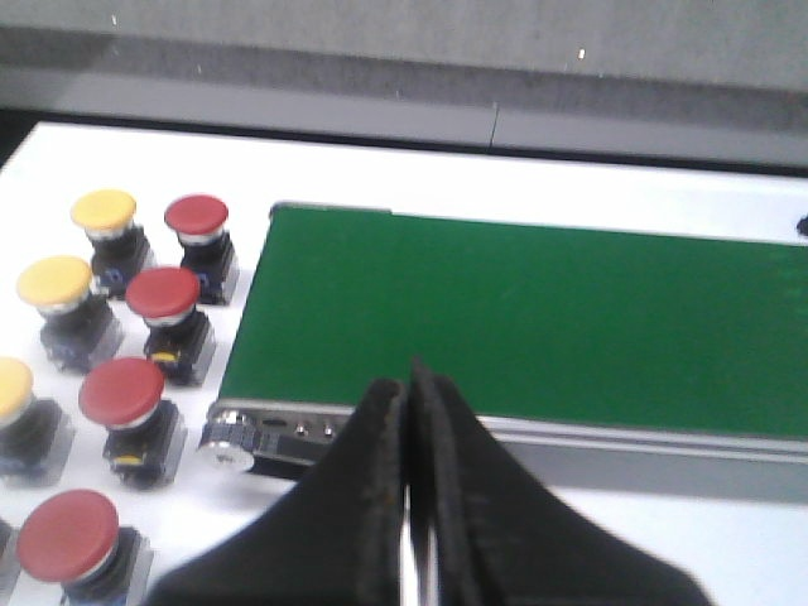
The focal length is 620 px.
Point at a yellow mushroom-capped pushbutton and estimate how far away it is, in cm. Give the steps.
Pixel: (15, 373)
Edges: (16, 360), (16, 413)
Size in pixels = 413 − 360 = 53 px
Actual size ≈ 2.8 cm
Distance from the camera = focal length × actual size / size in pixels = 620 × 2.8 / 53 = 32.8 cm
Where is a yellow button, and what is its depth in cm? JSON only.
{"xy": [57, 280], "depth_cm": 35.1}
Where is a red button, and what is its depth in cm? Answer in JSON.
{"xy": [68, 535], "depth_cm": 25.8}
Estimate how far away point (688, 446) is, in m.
0.319
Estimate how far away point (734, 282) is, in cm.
38.9
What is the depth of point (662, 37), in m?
0.501
